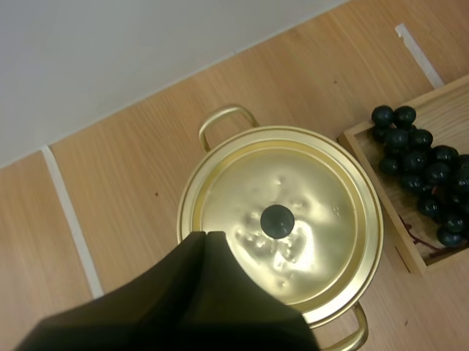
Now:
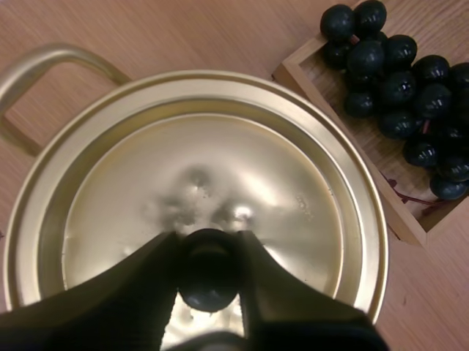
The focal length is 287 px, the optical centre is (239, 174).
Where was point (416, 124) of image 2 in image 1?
[427, 187]
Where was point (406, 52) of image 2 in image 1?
[424, 140]
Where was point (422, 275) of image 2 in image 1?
[425, 306]
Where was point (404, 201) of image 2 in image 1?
[415, 242]
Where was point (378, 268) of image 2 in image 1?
[375, 259]
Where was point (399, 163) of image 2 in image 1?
[416, 214]
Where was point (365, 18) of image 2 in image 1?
[401, 115]
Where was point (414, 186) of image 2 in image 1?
[426, 233]
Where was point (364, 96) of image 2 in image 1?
[393, 161]
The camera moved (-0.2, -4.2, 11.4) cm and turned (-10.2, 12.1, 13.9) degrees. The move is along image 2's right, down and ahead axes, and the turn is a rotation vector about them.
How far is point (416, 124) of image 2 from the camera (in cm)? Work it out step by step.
Same point in image 1: (427, 187)
Lens distortion: small
Without the rotation = (427, 187) rotated by (10.2, -12.1, -13.9) degrees = (345, 102)
Disparity in x = 345 − 416 = -71 px
Pixels from centre = 345 − 239 = 106 px
Depth = (focal length × move right − pixels from centre × move ahead) / disparity = (287 × (-0.2) − 106 × 11.4) / (-71) = (-57.4 − 1208.4) / (-71) = -1265.8 / (-71) = 17.8 cm
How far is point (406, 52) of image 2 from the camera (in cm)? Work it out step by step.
Same point in image 1: (424, 140)
Lens distortion: small
Without the rotation = (424, 140) rotated by (10.2, -12.1, -13.9) degrees = (336, 58)
Disparity in x = 336 − 406 = -70 px
Pixels from centre = 336 − 239 = 97 px
Depth = (focal length × move right − pixels from centre × move ahead) / disparity = (287 × (-0.2) − 97 × 11.4) / (-70) = (-57.4 − 1105.8) / (-70) = -1163.2 / (-70) = 16.6 cm
